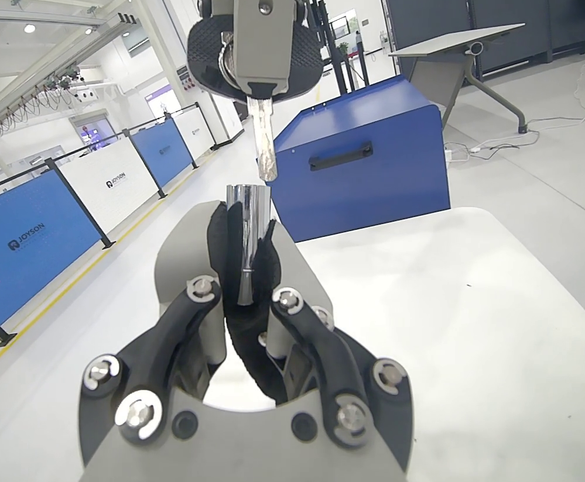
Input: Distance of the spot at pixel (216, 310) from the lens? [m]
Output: 0.082 m
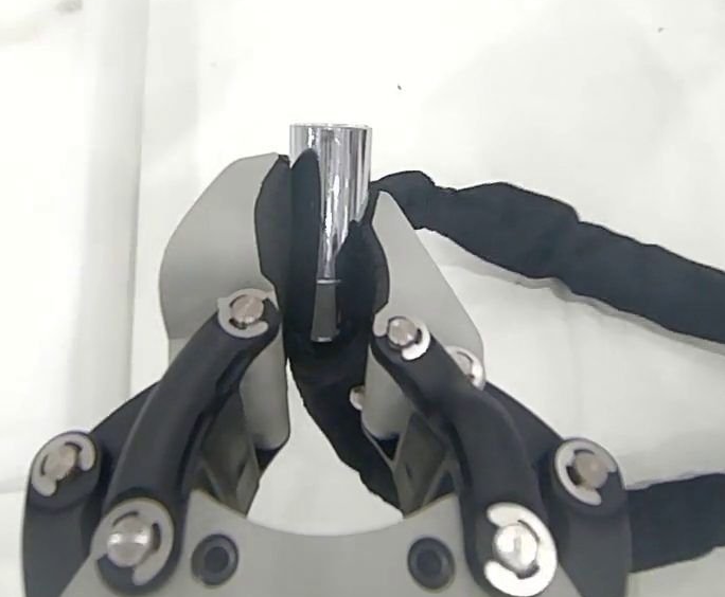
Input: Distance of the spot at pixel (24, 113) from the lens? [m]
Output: 0.231 m
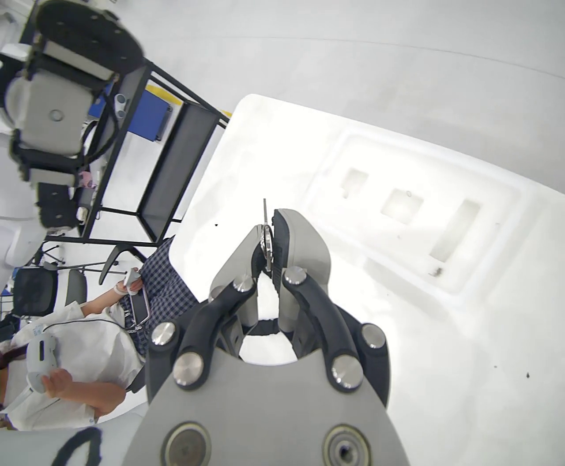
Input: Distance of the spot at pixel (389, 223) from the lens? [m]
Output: 0.359 m
